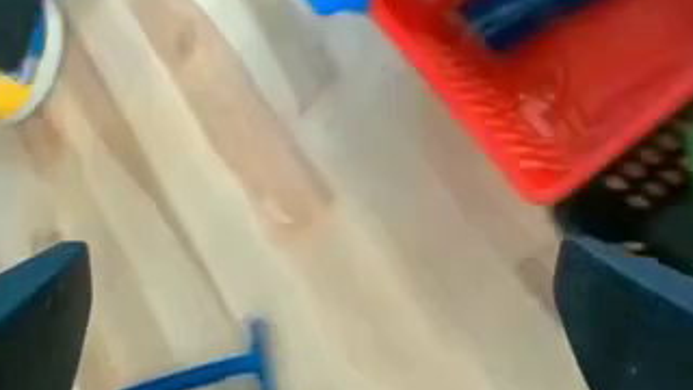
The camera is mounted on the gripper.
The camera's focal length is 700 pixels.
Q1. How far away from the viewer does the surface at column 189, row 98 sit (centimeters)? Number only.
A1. 41.0

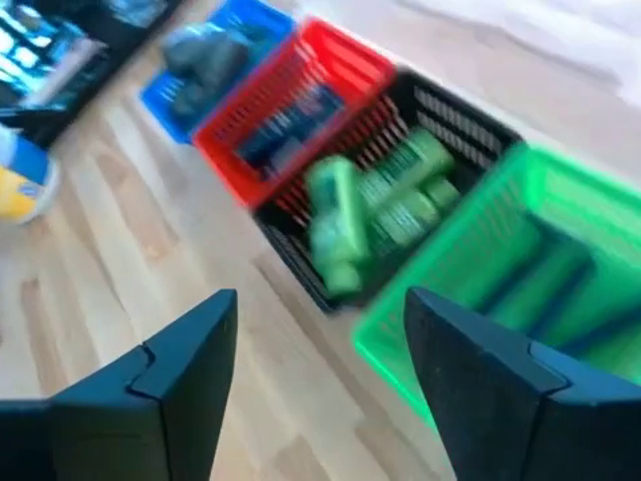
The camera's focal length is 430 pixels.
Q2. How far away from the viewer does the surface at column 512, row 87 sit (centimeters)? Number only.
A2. 33.4

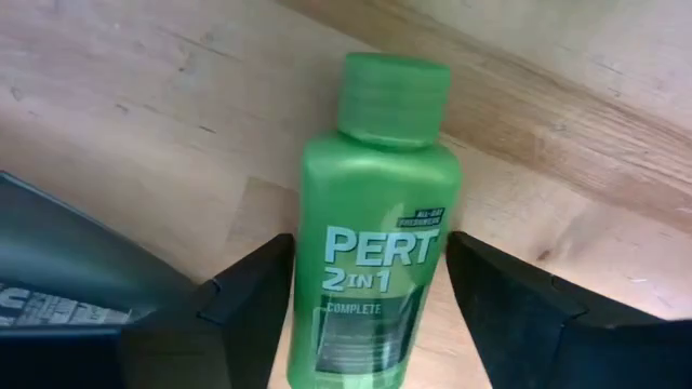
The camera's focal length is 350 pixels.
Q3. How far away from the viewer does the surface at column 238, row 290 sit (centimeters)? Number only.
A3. 6.9

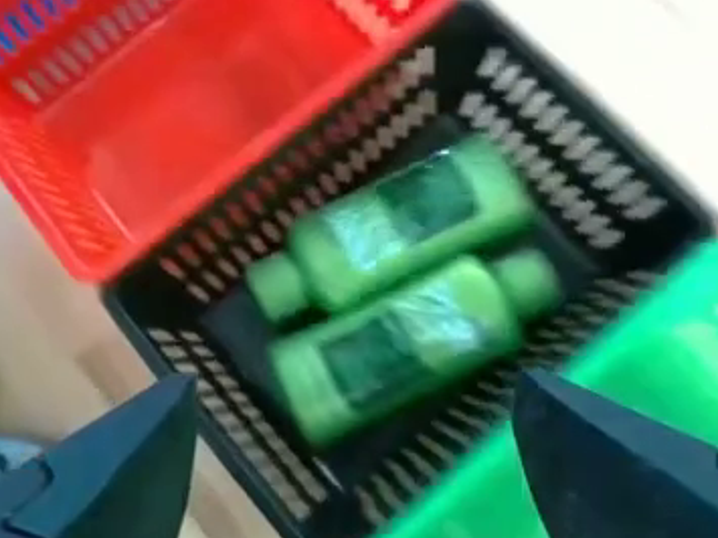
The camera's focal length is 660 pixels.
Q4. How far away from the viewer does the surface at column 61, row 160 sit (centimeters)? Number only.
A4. 25.6

